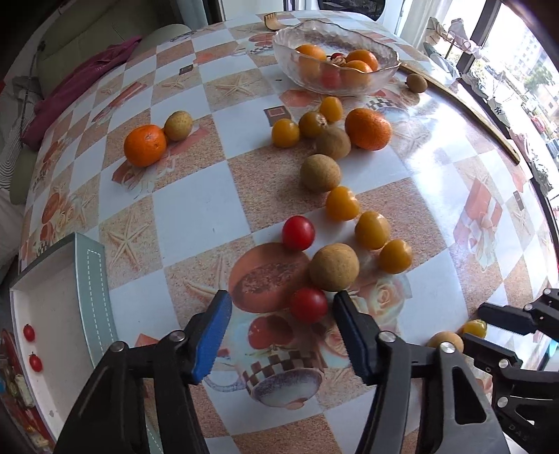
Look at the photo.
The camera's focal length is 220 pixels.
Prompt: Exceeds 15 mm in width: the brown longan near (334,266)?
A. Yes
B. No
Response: A

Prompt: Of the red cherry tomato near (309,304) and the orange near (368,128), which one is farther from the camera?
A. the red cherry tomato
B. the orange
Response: B

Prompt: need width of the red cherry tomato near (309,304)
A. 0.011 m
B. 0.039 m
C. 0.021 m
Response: C

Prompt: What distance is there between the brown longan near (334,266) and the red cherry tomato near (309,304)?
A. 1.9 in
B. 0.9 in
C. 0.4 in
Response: B

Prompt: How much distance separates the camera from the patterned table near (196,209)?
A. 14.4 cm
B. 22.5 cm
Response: A

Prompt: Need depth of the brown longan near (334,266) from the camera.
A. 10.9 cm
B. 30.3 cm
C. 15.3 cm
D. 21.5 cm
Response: A

